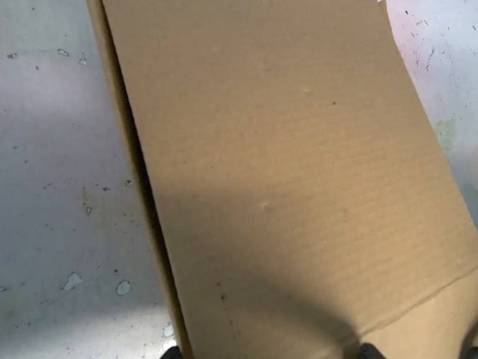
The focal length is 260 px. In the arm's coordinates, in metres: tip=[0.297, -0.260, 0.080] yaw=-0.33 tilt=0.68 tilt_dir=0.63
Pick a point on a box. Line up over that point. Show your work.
Box: pixel (318, 246)
Spot straight below the gripper: (266, 357)
Offset right in the image ≈ 0.019 m
Offset up in the image ≈ 0.037 m
Image right, in the arm's axes = (cos(yaw), sin(yaw)) = (cos(-0.33), sin(-0.33)) = (0.946, -0.324)
Image up, in the arm's axes = (-sin(yaw), cos(yaw)) = (0.324, 0.946)
Move = offset right × image right + offset up × image up = 0.019 × (0.946, -0.324) + 0.037 × (0.324, 0.946) = (0.030, 0.029) m
New position = tip + move = (0.297, -0.260) + (0.030, 0.029) = (0.327, -0.231) m
Length of the move = √(0.030² + 0.029²) = 0.042 m
Lined up to begin with (within 0.02 m)? 0.042 ≥ 0.02, so no
